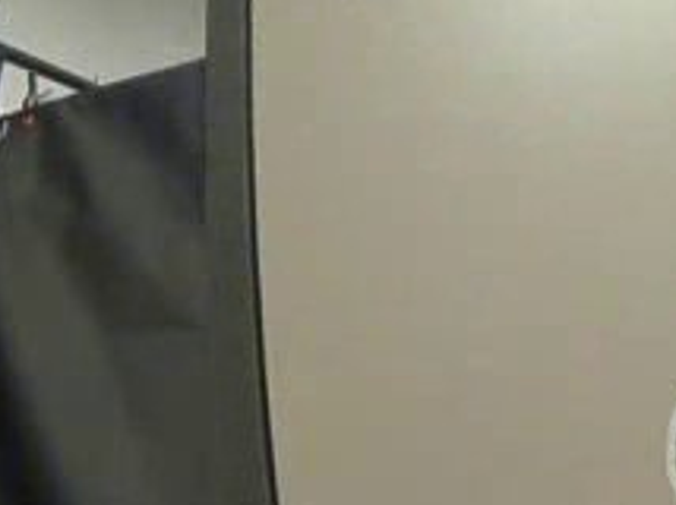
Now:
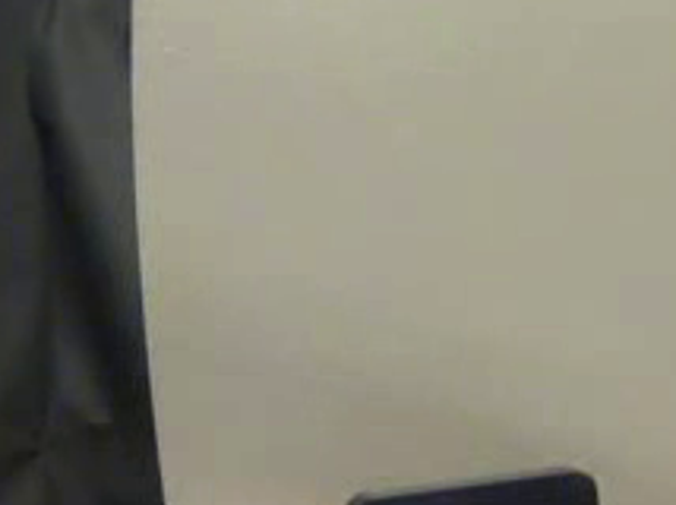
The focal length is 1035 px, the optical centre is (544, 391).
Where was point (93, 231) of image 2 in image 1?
[49, 422]
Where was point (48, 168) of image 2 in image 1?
[4, 360]
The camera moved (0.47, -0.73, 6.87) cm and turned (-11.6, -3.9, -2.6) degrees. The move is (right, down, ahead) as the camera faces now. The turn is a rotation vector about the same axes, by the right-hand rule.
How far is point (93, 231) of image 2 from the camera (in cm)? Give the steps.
Same point in image 1: (49, 422)
Lens distortion: too large to triangulate
Estimated depth ≈ 107.3 cm
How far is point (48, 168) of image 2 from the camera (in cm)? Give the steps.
Same point in image 1: (4, 360)
Lens distortion: too large to triangulate
Estimated depth ≈ 111.2 cm
